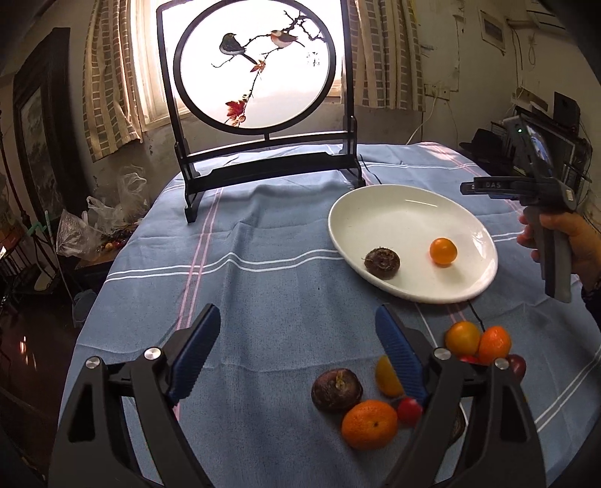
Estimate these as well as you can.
The point at (x=364, y=318) — depth (centimeters)?
~22.7 centimeters.
Camera-wise, the point at (x=327, y=71) or the point at (x=174, y=156), which is closer?
The point at (x=327, y=71).
Checking: how far is the point at (x=429, y=381) from my camera right now (centimeters)?
~6.1 centimeters.
Measure how far the point at (x=364, y=318) and the point at (x=273, y=396) are from each other. (Unit: centimeters)
~12.1 centimeters.
how far away is the point at (x=273, y=396) from the camera in this shot
(Unit: centimeters)
~17.1 centimeters.
